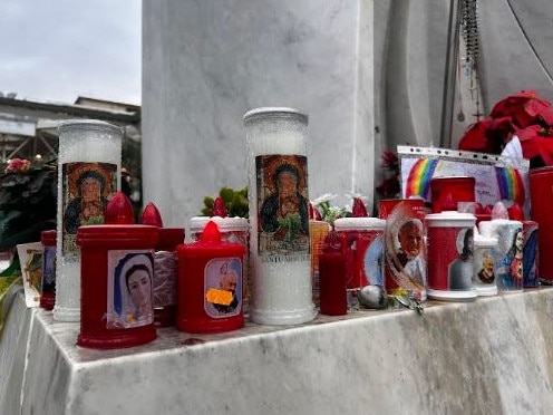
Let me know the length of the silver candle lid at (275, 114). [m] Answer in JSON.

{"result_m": 0.070}

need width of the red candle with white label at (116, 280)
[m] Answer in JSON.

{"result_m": 0.068}

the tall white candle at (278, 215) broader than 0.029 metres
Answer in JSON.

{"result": true}

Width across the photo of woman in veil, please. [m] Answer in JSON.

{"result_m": 0.042}

